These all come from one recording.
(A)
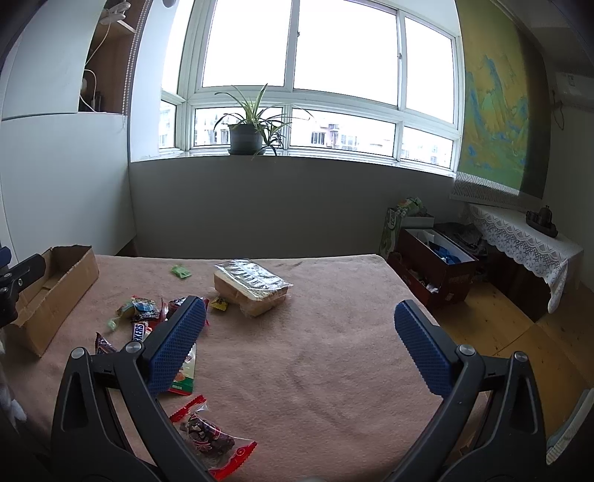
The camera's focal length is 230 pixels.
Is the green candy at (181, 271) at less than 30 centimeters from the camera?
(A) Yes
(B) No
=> (B)
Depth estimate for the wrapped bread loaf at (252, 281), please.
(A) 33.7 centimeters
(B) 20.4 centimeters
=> (A)
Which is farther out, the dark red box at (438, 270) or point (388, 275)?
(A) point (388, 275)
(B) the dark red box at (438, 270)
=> (B)
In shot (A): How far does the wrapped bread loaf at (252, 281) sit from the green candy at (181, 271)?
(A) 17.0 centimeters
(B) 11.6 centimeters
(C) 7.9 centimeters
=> (A)
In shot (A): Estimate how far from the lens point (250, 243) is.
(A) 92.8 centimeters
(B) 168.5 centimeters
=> (A)
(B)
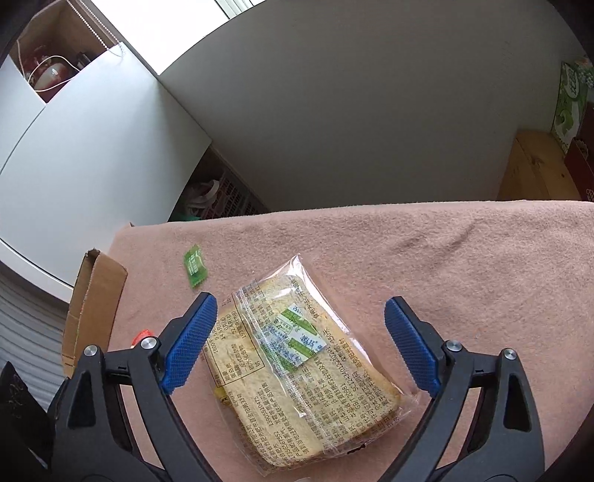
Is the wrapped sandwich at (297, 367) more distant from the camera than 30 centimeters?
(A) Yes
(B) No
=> (B)
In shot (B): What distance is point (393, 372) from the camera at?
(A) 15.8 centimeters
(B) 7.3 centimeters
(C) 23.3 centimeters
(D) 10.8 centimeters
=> (D)
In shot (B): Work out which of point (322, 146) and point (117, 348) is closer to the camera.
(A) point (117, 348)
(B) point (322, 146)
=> (A)
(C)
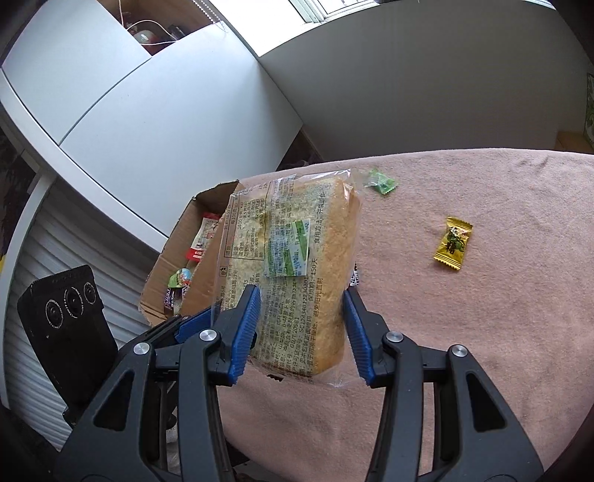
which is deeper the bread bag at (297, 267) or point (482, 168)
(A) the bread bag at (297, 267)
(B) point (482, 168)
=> (B)
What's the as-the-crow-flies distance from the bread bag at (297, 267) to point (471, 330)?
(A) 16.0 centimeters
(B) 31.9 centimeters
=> (A)
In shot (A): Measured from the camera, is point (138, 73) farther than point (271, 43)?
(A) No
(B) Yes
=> (A)
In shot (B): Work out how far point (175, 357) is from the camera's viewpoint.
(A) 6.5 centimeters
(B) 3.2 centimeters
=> (A)
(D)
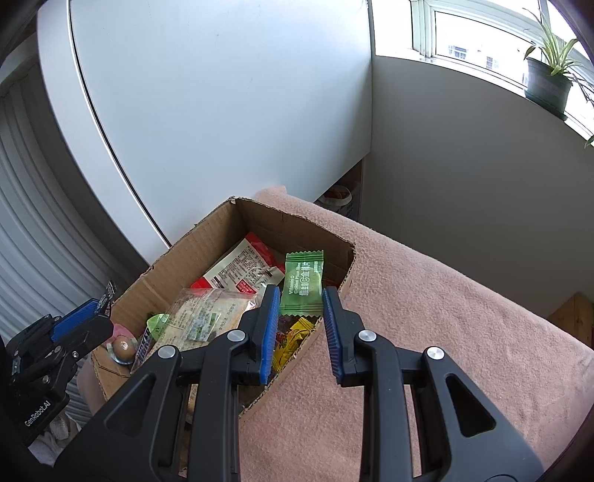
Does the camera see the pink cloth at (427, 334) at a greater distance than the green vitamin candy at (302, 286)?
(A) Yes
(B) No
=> (A)
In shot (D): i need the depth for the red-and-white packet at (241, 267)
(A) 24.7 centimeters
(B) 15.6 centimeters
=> (A)
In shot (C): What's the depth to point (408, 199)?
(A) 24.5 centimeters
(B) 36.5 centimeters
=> (A)
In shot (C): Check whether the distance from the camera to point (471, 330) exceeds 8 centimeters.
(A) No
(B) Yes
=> (B)
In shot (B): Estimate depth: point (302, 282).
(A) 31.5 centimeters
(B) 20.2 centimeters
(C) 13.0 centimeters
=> (C)
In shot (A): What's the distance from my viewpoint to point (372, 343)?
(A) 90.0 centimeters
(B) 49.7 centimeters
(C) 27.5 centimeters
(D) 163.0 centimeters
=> (C)
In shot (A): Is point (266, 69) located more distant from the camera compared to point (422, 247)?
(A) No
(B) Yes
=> (B)
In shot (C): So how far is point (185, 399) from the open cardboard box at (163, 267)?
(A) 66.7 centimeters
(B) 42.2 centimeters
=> (B)
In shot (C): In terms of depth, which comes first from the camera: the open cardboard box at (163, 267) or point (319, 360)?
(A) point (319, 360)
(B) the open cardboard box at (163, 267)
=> (A)
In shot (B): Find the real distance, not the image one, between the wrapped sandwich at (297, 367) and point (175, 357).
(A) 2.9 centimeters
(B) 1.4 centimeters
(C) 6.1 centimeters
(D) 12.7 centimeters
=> (C)
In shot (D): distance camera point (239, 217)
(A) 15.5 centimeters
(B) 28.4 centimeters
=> (B)
